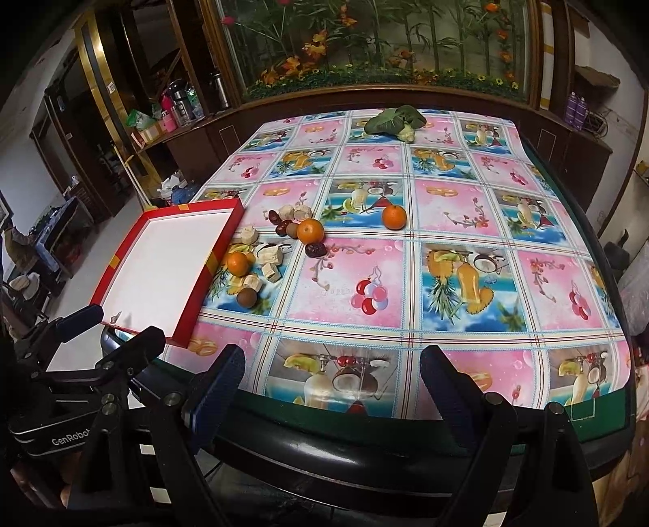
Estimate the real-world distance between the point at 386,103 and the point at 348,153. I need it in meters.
1.011 m
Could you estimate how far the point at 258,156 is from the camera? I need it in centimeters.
56.0 cm
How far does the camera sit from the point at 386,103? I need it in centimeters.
113.9 cm
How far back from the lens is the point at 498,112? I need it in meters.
0.952 m
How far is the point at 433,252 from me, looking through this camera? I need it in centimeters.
30.0 cm
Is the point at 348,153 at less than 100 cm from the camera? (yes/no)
yes
